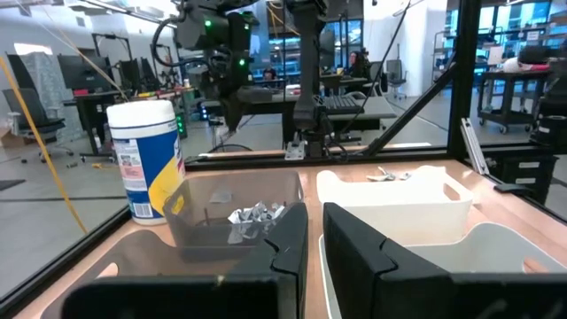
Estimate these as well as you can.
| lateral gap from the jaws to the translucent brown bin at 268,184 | left: 4 cm |
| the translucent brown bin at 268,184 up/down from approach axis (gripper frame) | down: 15 cm |
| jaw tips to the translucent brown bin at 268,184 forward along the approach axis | 37 cm |
